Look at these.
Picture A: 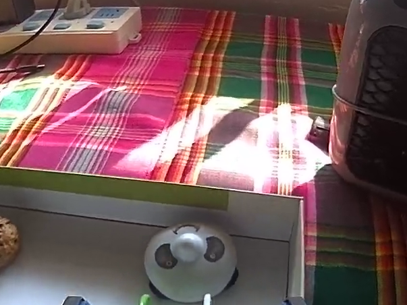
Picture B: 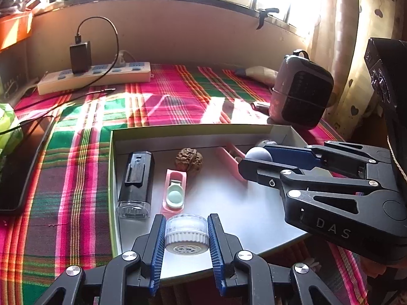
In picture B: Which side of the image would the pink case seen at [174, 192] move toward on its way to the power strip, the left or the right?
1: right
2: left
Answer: 2
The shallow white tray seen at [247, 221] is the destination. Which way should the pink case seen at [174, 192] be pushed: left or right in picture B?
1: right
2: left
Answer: 1
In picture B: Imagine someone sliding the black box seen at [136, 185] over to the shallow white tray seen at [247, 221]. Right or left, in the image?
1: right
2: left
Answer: 1
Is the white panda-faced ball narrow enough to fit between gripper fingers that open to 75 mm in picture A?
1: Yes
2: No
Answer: 1
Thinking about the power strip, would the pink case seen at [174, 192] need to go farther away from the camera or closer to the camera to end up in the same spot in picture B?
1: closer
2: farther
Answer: 2
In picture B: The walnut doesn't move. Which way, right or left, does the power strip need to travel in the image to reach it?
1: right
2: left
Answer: 1
